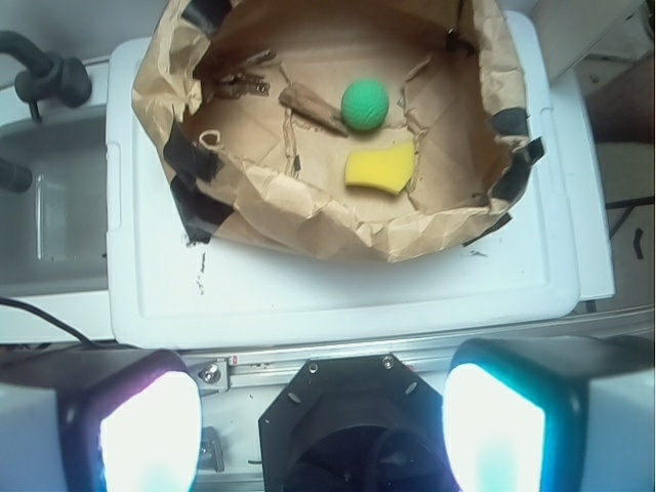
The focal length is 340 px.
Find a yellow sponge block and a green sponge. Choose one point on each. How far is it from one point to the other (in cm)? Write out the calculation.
Yellow sponge block: pixel (385, 169), depth ≈ 28.3 cm
Green sponge: pixel (365, 103), depth ≈ 27.3 cm
Offset across the image ≈ 5.6 cm
Depth offset = 28.3 − 27.3 = 1.0 cm
Straight-line distance = √(offset across the image² + depth offset²) = √(5.6² + 1.0²) = 5.7 cm
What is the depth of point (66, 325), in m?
0.336
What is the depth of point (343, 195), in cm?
29.6
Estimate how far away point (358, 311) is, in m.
0.314
